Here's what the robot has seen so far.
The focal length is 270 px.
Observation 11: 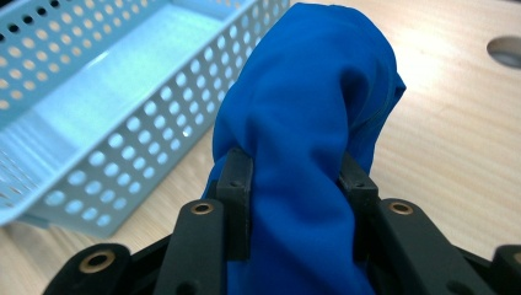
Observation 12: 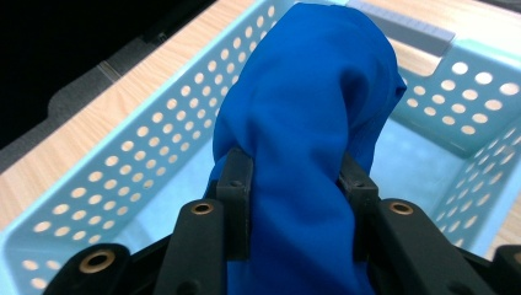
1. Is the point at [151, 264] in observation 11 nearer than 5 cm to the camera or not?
no
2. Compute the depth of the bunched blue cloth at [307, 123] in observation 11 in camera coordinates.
Its depth is about 7.0 cm.
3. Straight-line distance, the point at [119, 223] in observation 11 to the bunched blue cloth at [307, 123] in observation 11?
19.4 cm
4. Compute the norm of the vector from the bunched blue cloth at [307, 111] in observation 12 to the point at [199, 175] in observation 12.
19.5 cm or so.
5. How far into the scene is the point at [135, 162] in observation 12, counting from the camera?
20.8 cm.
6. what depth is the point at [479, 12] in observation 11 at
29.0 cm.
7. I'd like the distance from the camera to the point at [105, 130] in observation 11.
The point at [105, 130] in observation 11 sits about 15.4 cm away.
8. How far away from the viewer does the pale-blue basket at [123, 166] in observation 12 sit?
Somewhere near 20.2 cm.
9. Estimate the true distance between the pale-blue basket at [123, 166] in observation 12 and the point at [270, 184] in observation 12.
Straight line: 17.1 cm.
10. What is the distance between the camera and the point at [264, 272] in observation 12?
Somewhere near 6.8 cm.
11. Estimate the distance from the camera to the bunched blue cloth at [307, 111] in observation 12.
About 7.1 cm from the camera.
